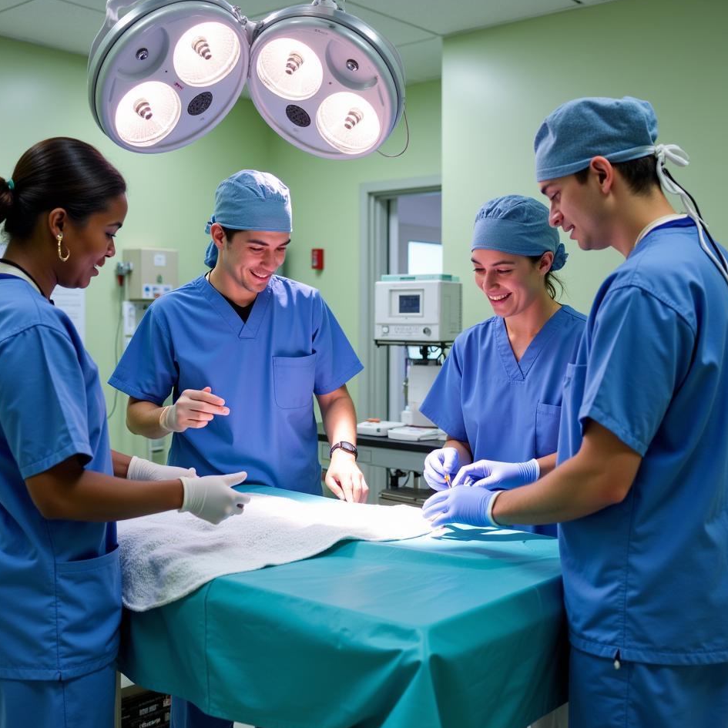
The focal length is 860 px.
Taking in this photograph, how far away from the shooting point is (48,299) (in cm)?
145

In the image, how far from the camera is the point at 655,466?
1240mm

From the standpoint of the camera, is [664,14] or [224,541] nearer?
[224,541]

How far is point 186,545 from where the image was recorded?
61.4 inches

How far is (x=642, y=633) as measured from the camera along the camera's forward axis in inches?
48.9

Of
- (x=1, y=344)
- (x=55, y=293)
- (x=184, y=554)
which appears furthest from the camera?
(x=55, y=293)

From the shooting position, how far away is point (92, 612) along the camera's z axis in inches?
53.8

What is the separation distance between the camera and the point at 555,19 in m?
3.57

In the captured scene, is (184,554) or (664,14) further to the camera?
(664,14)

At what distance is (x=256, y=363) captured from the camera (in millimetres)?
2174

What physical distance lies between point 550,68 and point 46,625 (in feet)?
10.1

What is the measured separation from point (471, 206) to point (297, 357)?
1872mm

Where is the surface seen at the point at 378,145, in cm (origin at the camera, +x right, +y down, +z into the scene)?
(3, -45, 177)

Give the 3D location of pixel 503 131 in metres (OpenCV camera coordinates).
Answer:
(0.60, -1.01, 3.73)

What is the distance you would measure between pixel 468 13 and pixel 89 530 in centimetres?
292

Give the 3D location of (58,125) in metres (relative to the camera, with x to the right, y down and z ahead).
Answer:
(-1.48, -1.16, 4.15)

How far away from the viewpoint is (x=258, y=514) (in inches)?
70.9

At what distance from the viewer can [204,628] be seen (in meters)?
1.35

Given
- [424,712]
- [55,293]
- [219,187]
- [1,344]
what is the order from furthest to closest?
[55,293], [219,187], [1,344], [424,712]

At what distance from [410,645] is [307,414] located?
1202 millimetres

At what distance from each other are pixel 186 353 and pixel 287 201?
0.46m

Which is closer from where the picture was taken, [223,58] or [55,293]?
[223,58]

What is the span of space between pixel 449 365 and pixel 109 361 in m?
2.74
